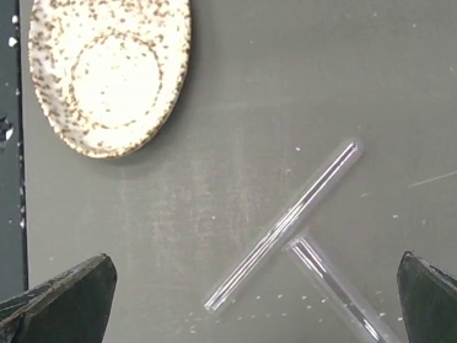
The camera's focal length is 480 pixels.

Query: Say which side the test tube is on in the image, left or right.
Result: right
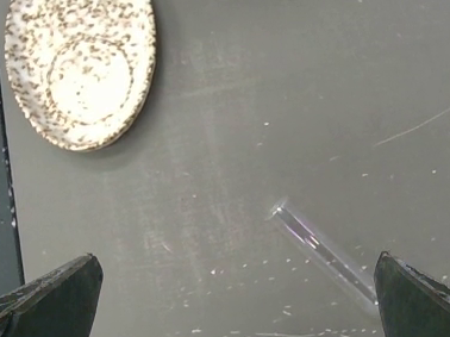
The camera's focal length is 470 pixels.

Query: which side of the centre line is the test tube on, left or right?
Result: right
